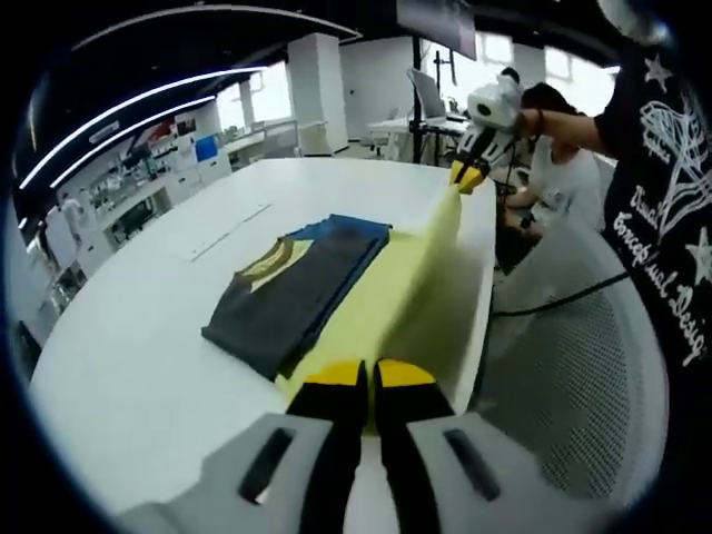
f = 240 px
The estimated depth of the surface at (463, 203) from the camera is 21.6 inches.
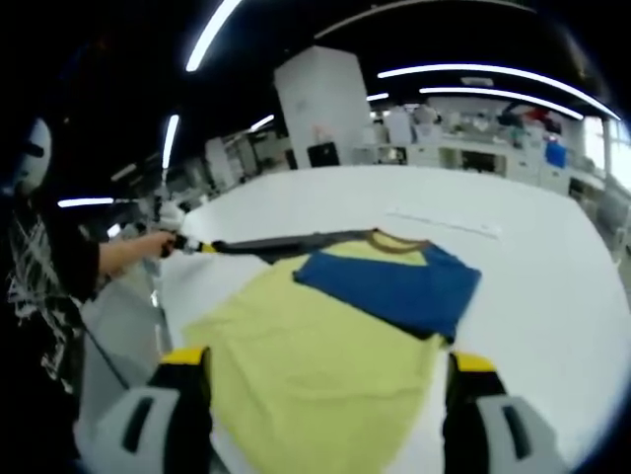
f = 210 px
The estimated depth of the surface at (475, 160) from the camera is 88.0 inches.
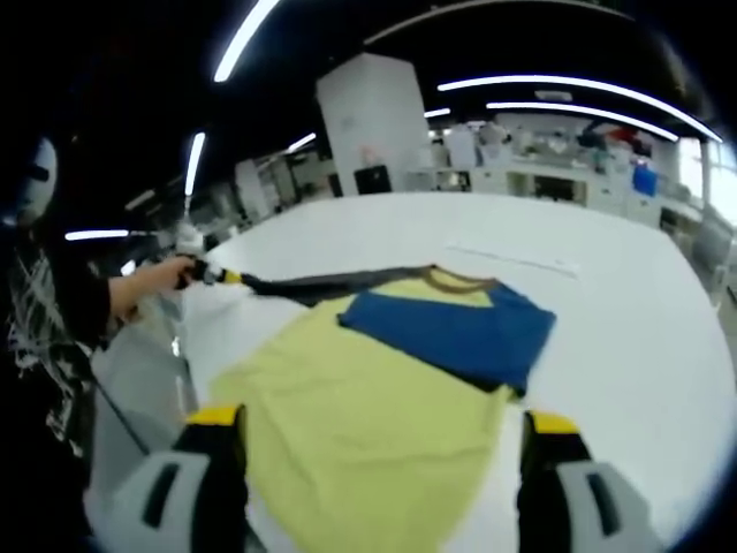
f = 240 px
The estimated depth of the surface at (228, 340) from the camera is 16.0 inches.
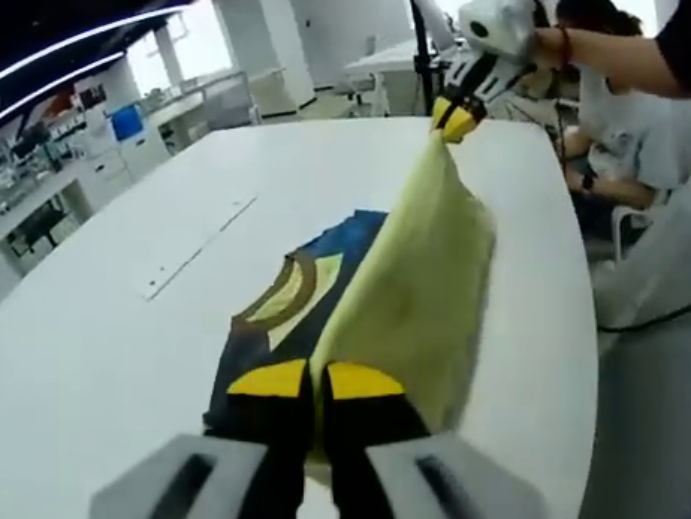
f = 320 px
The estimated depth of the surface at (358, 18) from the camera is 148.8 inches.
